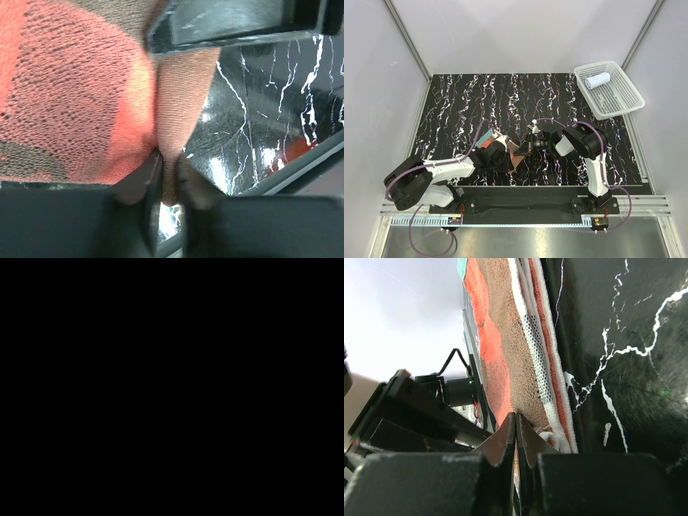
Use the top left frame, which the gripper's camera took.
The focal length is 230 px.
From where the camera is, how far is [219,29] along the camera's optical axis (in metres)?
0.11

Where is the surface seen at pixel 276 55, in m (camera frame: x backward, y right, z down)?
(-0.178, 0.083, -0.058)

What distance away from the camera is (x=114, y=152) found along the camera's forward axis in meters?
0.12

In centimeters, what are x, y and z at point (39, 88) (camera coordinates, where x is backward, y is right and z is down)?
(-9.7, -5.7, -1.7)

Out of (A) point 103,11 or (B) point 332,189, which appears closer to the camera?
(A) point 103,11

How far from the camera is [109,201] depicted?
0.130 feet

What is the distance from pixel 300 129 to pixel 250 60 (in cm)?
9.9

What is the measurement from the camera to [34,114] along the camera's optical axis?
99 millimetres

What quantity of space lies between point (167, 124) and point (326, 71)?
0.585ft

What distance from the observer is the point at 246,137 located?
0.625 feet

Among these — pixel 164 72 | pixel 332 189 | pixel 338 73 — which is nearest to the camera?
pixel 164 72

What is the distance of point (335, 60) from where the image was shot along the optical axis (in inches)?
8.39

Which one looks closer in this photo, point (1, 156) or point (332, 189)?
point (1, 156)

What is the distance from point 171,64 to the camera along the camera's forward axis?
0.12m

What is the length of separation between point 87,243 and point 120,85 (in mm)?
89

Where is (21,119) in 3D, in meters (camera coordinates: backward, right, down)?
(-0.097, -0.065, -0.004)

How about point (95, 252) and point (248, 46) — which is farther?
point (248, 46)

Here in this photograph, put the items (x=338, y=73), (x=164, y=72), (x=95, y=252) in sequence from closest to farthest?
(x=95, y=252) → (x=164, y=72) → (x=338, y=73)

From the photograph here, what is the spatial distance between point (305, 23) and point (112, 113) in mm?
102

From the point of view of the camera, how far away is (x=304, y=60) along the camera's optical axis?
0.19m

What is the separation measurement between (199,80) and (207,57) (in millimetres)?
13

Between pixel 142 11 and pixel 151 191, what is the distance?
8.4 centimetres

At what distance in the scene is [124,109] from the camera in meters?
0.12
